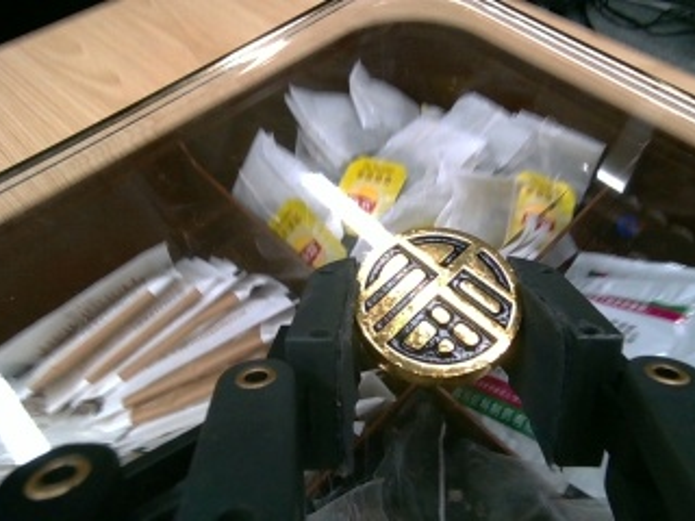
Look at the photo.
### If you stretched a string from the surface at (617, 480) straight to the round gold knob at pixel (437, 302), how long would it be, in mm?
Approx. 41 millimetres

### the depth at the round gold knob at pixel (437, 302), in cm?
Approx. 9 centimetres

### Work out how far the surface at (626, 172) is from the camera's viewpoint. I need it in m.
Approx. 0.17 metres

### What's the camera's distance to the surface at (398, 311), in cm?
Approx. 9 centimetres

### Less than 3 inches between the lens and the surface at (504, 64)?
No

